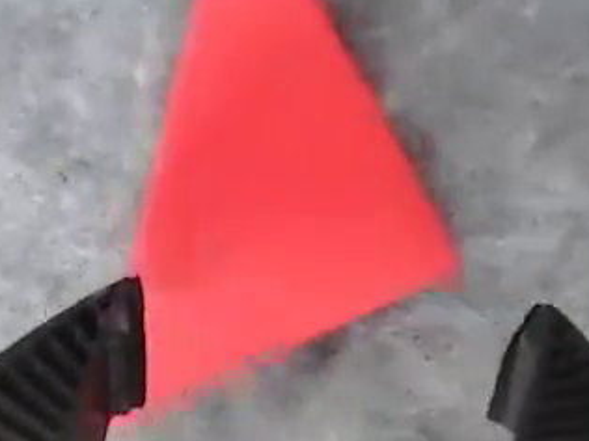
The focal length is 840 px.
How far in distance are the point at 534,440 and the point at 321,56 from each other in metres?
0.057

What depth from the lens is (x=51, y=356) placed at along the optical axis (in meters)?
0.104

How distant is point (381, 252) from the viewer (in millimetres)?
136

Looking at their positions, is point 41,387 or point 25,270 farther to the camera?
point 25,270

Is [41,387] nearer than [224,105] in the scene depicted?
Yes

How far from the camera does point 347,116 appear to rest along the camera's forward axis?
12.6cm

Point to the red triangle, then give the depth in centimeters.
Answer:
(282,194), 13.1 centimeters

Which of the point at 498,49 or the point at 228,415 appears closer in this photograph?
the point at 498,49

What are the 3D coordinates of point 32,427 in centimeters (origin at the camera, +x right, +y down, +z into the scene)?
(-3.0, 2.3, 9.5)

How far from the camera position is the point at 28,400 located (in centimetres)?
9.8

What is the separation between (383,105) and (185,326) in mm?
49

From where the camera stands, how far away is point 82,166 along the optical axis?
0.416ft

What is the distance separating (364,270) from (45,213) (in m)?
0.051

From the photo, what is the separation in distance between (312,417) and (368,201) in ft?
0.137

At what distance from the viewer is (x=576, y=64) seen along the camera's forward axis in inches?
4.96

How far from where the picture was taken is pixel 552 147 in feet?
0.431

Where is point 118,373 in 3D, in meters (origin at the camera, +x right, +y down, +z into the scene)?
(-0.023, 0.020, 0.112)

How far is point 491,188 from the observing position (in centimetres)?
13.3
